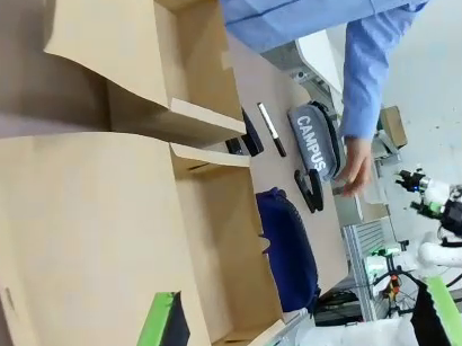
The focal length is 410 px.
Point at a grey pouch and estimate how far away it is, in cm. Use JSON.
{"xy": [311, 124], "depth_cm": 106.1}
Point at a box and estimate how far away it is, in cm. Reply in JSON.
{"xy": [129, 14], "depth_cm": 34.8}
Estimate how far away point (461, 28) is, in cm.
288.0
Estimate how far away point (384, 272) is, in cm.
206.7
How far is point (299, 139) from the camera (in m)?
1.051
